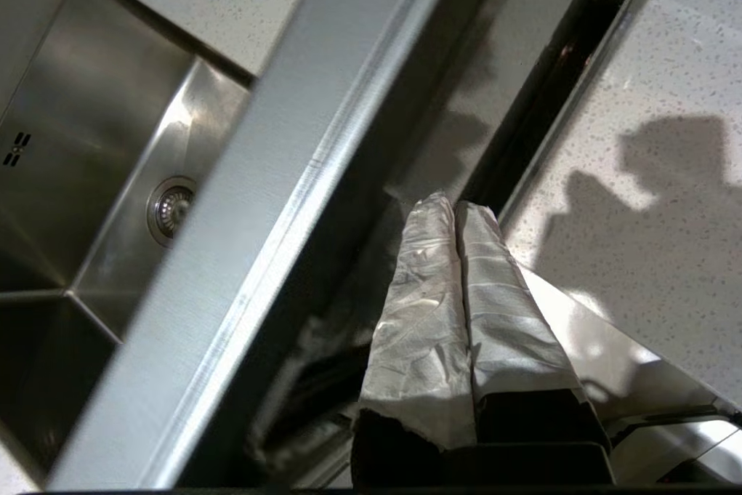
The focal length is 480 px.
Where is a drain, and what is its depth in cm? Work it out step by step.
Location: (171, 198)
Edge pixels: (155, 239), (179, 177)
Apparent size = sqrt((179 - 155)**2 + (239 - 177)**2) = 66 px
True size ~ 10.7 cm
Depth = focal length * true size / apparent size = 480 * 10.7 / 66 = 77.8 cm
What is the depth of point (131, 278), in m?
0.759
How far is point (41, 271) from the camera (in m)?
0.736
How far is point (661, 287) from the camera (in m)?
0.348
